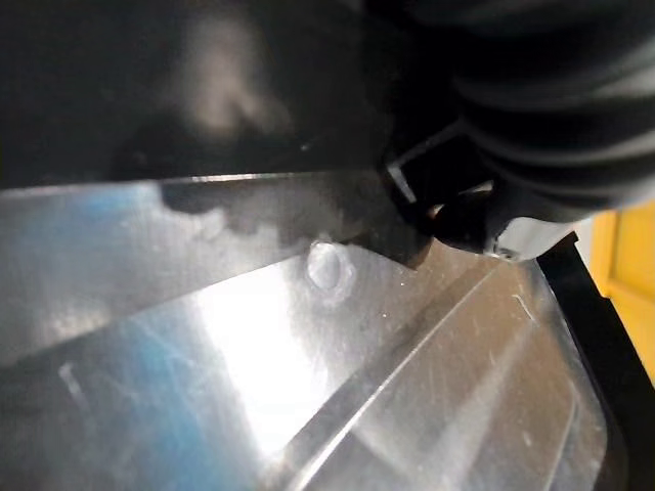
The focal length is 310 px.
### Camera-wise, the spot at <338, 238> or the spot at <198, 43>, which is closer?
the spot at <198, 43>

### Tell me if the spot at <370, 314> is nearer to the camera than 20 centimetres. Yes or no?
yes

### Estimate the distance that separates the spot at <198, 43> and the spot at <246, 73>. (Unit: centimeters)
0.9 centimetres

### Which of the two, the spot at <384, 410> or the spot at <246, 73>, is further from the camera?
the spot at <384, 410>

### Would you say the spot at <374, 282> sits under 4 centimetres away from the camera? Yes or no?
no

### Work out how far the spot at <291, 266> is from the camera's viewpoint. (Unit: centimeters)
8.2 centimetres

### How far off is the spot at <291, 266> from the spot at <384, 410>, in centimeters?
4.6 centimetres

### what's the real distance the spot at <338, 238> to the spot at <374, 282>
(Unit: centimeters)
1.8 centimetres

